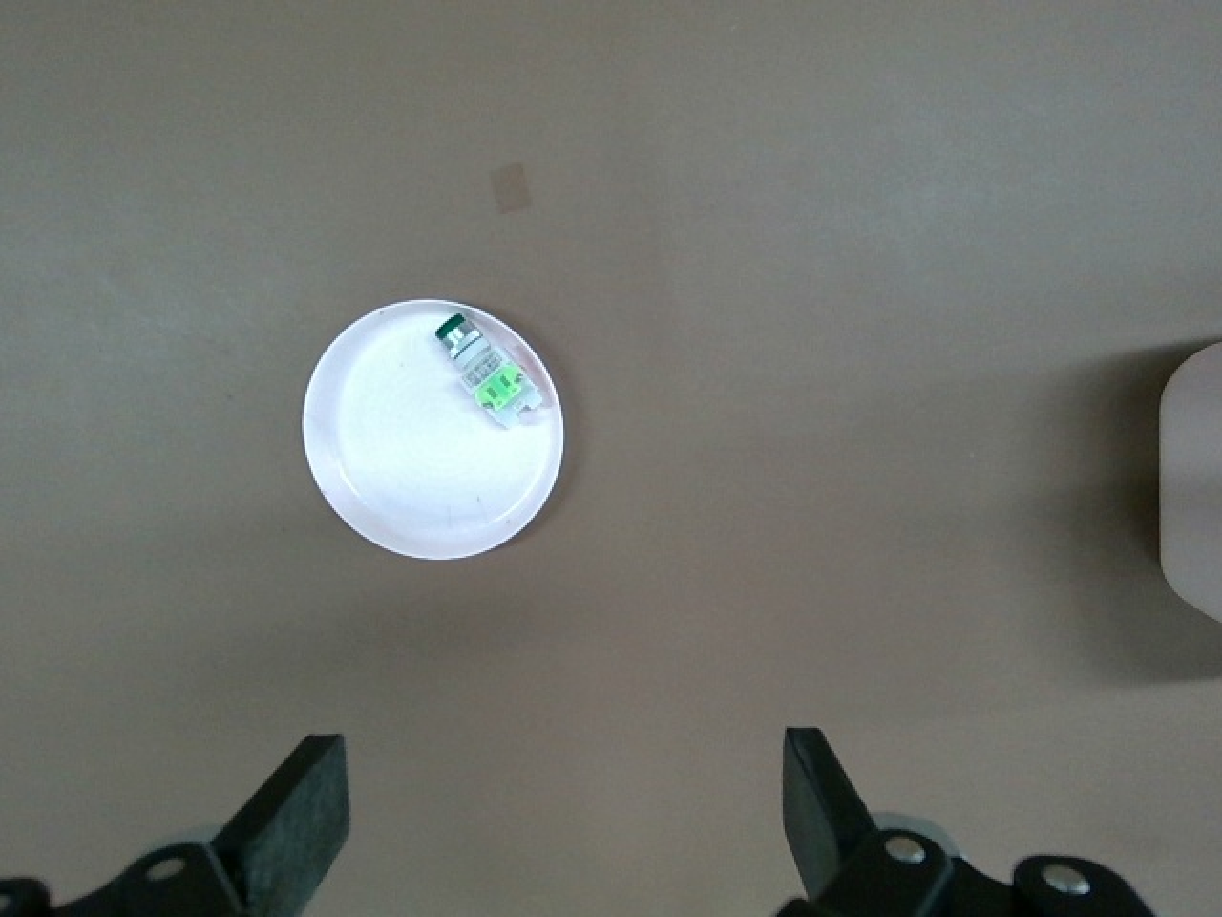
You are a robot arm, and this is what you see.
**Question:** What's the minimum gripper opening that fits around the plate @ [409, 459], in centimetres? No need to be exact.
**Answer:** 19 centimetres

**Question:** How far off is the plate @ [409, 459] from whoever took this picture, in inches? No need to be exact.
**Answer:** 21 inches

